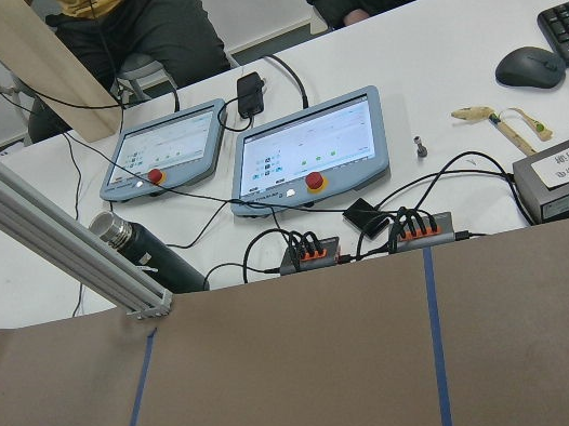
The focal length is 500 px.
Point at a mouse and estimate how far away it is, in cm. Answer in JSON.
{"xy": [534, 67], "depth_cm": 79.3}
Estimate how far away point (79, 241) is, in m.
0.586
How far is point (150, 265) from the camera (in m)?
0.740
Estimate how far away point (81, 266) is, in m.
0.618
